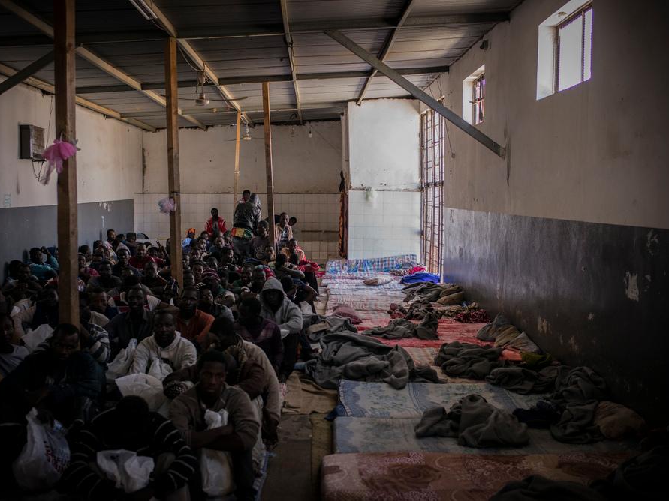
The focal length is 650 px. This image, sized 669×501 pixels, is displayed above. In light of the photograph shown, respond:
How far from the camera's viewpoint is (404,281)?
12871 millimetres

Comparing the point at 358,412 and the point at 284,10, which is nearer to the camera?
the point at 358,412

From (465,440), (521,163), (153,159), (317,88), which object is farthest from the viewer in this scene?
(153,159)

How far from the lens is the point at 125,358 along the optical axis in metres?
4.96

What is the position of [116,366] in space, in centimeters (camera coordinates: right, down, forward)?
(-164, 87, 489)

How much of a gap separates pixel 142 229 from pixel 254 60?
10.3 metres

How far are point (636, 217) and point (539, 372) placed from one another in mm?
2038

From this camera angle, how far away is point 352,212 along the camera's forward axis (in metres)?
14.9

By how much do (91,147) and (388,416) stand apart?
453 inches

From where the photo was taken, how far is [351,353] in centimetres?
686

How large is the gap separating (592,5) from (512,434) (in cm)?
375

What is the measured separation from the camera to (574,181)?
6.12 metres

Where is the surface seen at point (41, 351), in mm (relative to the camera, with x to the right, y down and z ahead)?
(-1985, 684, 4404)

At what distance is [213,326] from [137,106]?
1086cm

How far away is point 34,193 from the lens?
11508 mm

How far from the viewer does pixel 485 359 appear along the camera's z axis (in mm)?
6708

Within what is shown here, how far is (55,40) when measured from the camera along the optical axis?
16.6ft

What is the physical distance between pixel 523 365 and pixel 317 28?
15.1 feet

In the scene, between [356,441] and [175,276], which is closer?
[356,441]

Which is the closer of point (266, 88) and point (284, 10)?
point (284, 10)

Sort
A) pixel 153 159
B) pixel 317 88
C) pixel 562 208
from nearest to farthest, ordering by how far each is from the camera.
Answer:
1. pixel 562 208
2. pixel 317 88
3. pixel 153 159

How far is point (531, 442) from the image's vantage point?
4.82 m

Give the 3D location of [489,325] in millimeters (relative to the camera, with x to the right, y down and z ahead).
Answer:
(1964, 949, 8271)
